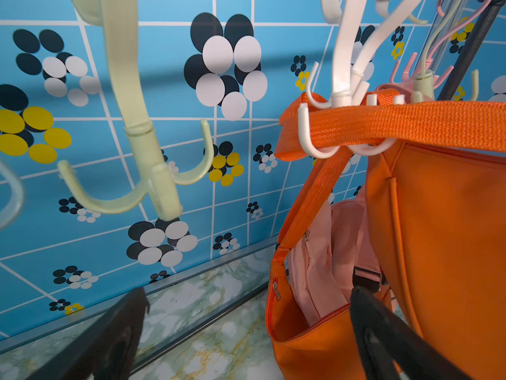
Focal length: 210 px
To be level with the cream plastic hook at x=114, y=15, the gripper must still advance 1.5 inches.
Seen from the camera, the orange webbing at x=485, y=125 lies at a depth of 4.3 inches.
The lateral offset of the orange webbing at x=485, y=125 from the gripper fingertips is 4.9 inches right.
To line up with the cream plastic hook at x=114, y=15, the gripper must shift left.
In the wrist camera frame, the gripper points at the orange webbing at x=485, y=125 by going up.
